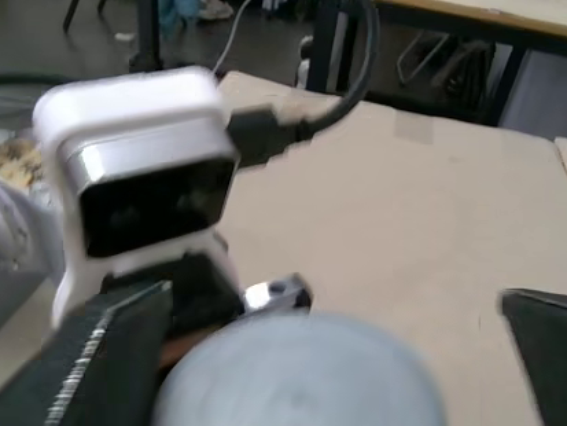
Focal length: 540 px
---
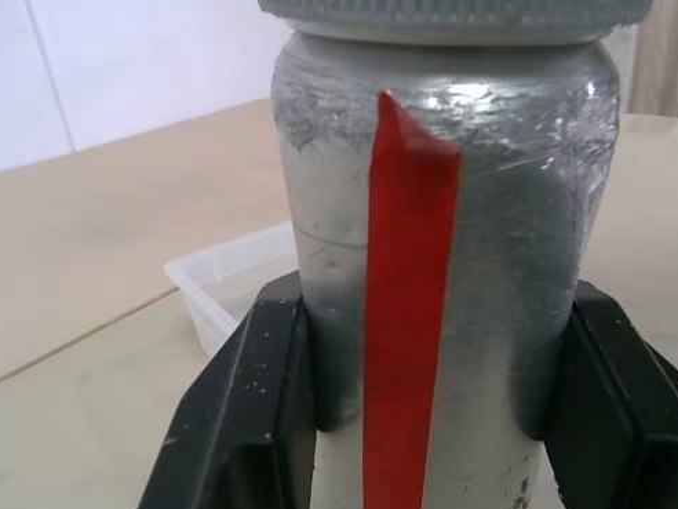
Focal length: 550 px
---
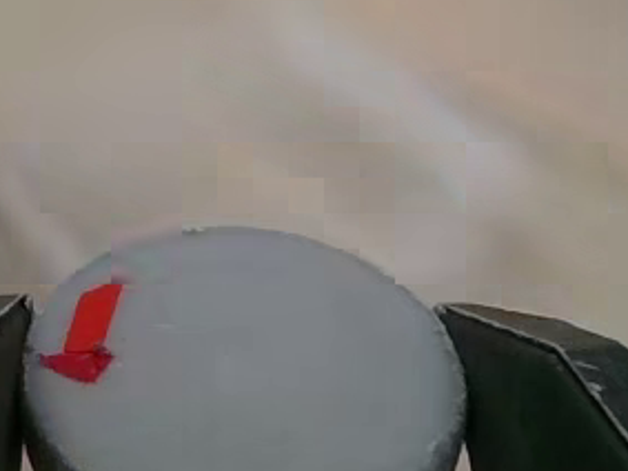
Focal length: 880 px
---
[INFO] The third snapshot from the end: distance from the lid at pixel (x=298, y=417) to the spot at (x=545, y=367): 0.04 m
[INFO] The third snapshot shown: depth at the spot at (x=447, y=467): 0.09 m
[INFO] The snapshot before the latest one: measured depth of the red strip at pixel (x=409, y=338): 0.06 m
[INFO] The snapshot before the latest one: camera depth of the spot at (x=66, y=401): 0.25 m
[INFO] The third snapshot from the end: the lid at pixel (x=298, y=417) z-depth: 0.08 m
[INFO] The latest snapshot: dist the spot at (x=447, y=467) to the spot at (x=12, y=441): 0.04 m
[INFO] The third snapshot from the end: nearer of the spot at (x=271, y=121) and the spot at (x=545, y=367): the spot at (x=545, y=367)
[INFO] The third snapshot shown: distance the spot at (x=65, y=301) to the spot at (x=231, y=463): 0.03 m
